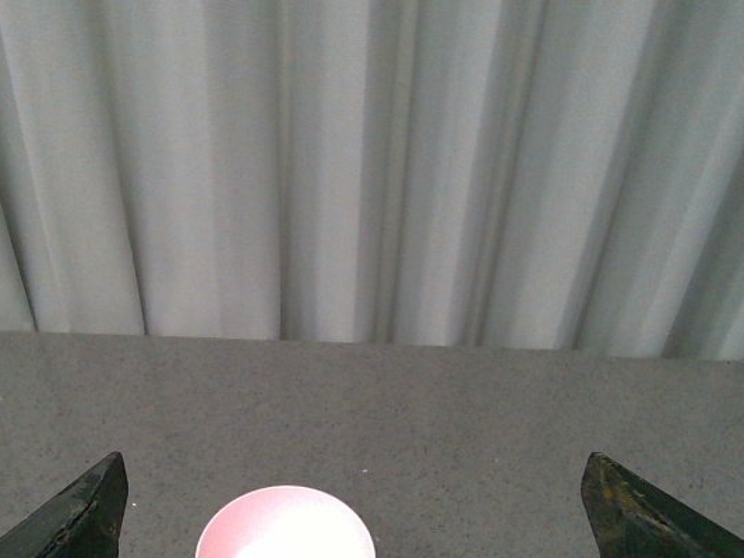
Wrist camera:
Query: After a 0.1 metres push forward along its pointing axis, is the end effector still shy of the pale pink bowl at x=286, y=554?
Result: Yes.
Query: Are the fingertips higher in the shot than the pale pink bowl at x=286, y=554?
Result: Yes.
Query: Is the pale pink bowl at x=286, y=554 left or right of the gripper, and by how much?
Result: From here, 1.8 centimetres to the left.
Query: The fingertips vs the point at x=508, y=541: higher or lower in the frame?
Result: The fingertips are higher in the frame.
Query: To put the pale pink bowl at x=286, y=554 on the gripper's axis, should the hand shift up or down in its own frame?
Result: Go down.
